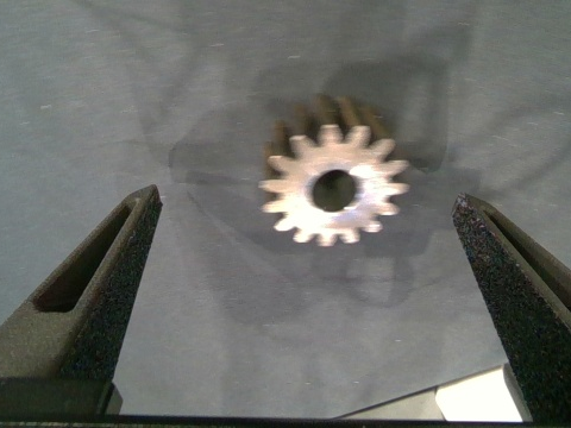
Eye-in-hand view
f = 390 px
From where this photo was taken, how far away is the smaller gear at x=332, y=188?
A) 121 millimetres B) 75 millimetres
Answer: A
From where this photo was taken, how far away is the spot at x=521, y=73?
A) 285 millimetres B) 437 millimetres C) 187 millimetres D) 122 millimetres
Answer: D
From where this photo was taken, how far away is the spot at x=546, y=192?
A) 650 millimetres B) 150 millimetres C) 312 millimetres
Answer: B
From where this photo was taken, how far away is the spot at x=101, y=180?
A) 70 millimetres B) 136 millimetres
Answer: B
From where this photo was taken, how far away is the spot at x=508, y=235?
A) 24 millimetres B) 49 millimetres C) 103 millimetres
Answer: C
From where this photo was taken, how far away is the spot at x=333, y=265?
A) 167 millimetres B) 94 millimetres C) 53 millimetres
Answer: A
